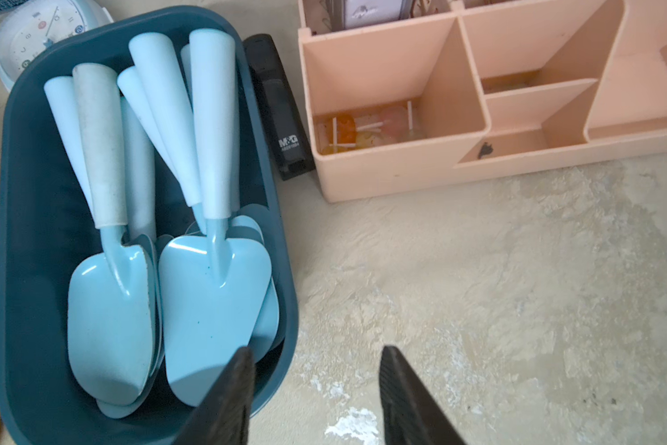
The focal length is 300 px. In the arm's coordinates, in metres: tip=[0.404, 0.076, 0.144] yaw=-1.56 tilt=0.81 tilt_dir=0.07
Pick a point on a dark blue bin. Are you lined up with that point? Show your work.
Dark blue bin: pixel (60, 430)
Spot straight below the gripper: (329, 341)
Offset right in the picture: about -0.144 m
Offset up in the picture: about -0.039 m
Picture right, in the arm's axes = (cos(yaw), sin(yaw)) = (cos(-1.56), sin(-1.56)) = (0.011, -1.000)
Picture up, in the arm's axes = (-sin(yaw), cos(yaw)) = (1.000, 0.011)
Move = offset right * picture right + offset up * picture up = -0.144 * (0.011, -1.000) + (-0.039) * (1.000, 0.011) = (-0.041, 0.144) m
New position = tip + move = (0.404, 0.076) + (-0.041, 0.144) = (0.363, 0.220) m
Length of the move = sqrt((-0.041)^2 + 0.144^2) = 0.150 m
Lined up (within 0.02 m)? 0.150 >= 0.02, so no
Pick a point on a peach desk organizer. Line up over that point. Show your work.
Peach desk organizer: pixel (605, 69)
Spot straight below the gripper: (329, 341)
Offset right in the picture: about 0.154 m
Offset up in the picture: about 0.135 m
Picture right, in the arm's axes = (cos(yaw), sin(yaw)) = (cos(-1.56), sin(-1.56)) = (0.011, -1.000)
Picture up, in the arm's axes = (-sin(yaw), cos(yaw)) = (1.000, 0.011)
Move = offset right * picture right + offset up * picture up = 0.154 * (0.011, -1.000) + 0.135 * (1.000, 0.011) = (0.137, -0.153) m
New position = tip + move = (0.404, 0.076) + (0.137, -0.153) = (0.541, -0.077) m
Length of the move = sqrt(0.137^2 + (-0.153)^2) = 0.205 m
Lined up before moving (within 0.02 m)? 0.205 >= 0.02, so no
